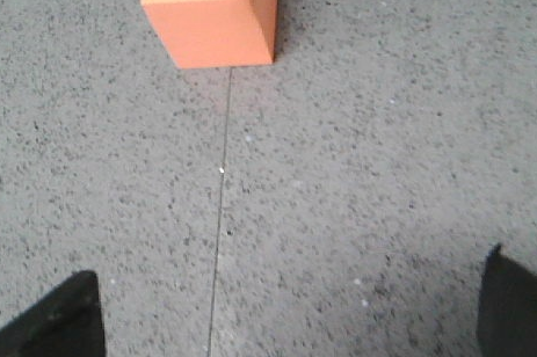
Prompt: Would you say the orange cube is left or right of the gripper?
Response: Looks like left.

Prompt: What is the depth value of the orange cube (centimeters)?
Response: It's 29.3 centimeters away.

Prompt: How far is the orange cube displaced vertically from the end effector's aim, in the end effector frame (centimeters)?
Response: About 3.9 centimeters up.

